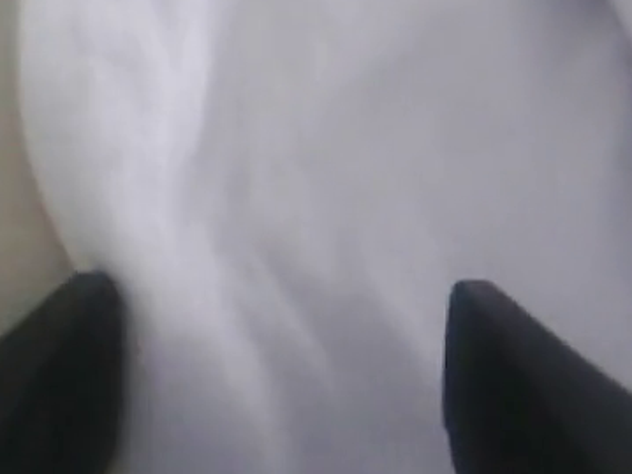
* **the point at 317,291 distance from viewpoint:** 14 centimetres
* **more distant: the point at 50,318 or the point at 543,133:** the point at 543,133
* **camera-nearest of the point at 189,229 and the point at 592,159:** the point at 189,229
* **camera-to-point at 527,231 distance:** 15 centimetres
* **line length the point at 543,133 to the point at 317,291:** 5 centimetres
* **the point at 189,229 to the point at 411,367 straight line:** 4 centimetres
